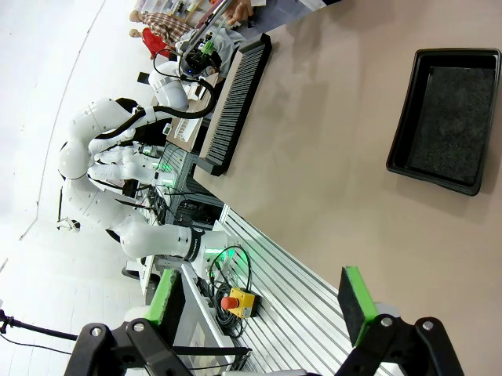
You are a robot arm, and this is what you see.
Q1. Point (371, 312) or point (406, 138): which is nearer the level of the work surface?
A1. Point (406, 138)

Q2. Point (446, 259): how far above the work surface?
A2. 0.000 m

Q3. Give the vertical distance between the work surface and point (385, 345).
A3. 0.239 m

